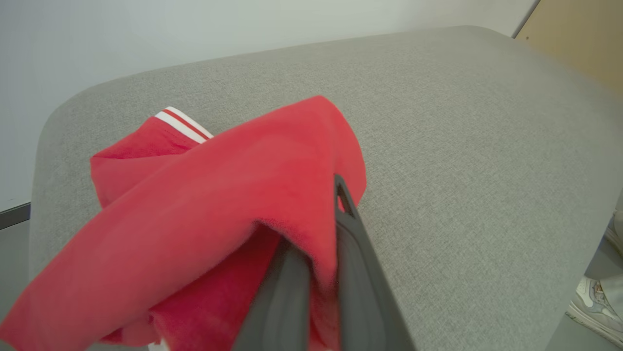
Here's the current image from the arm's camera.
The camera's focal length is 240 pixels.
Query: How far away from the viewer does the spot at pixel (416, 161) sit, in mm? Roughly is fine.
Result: 244 mm.
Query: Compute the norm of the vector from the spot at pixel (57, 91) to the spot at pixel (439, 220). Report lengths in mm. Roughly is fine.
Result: 593 mm.
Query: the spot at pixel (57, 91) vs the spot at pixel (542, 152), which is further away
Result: The spot at pixel (57, 91).
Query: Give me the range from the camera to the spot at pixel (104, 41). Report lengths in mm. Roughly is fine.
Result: 360 mm.
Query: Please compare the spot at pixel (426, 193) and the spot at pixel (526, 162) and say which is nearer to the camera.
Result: The spot at pixel (426, 193).
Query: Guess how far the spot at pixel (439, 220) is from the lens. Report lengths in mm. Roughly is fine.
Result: 211 mm.
